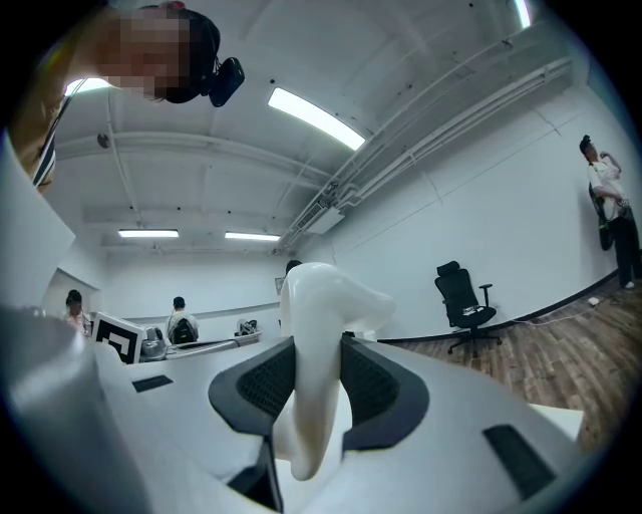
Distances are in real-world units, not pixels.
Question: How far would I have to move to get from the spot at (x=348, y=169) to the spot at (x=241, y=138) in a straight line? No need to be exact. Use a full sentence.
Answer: Taking depth into account, the spot at (x=348, y=169) and the spot at (x=241, y=138) are 7 feet apart.

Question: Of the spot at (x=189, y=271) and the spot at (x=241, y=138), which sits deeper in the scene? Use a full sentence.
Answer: Of the pair the spot at (x=189, y=271) and the spot at (x=241, y=138), the one farther out is the spot at (x=189, y=271).

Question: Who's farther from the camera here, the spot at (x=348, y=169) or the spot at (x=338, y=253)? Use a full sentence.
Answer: Of the two, the spot at (x=348, y=169) and the spot at (x=338, y=253), the farther is the spot at (x=338, y=253).

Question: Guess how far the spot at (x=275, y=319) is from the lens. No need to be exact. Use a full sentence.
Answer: The z-distance from the camera to the spot at (x=275, y=319) is 13 feet.

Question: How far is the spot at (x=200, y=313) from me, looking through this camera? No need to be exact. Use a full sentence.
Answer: From where the picture was taken, the spot at (x=200, y=313) is about 10 feet away.

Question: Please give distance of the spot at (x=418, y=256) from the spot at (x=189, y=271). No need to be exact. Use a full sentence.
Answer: The actual distance between the spot at (x=418, y=256) and the spot at (x=189, y=271) is close to 17 feet.

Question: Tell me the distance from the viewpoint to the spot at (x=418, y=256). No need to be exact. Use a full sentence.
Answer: The distance between the camera and the spot at (x=418, y=256) comes out to 7 feet.

